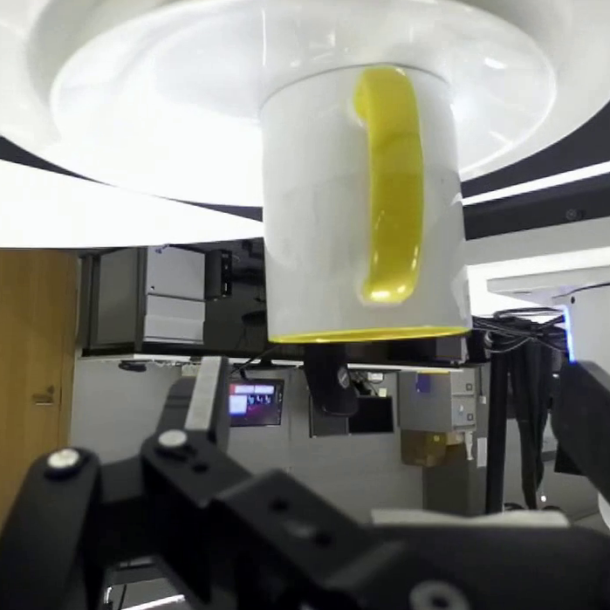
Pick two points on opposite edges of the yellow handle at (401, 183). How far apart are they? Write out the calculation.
Actual span ~ 1.6 cm
Opposite edges: (370, 185), (423, 183)
Span in the image = sqrt((423 - 370)**2 + (185 - 183)**2) = 53 px
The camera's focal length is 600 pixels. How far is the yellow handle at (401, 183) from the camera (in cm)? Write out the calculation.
Distance from the camera = focal length * actual span / span in the image = 600 * 1.6 / 53 = 18.1 cm
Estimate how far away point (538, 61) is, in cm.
18.9
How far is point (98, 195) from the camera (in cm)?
42.1
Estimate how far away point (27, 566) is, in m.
0.083
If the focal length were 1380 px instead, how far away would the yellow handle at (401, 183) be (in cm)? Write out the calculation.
Distance from the camera = focal length * actual span / span in the image = 1380 * 1.6 / 53 = 41.7 cm
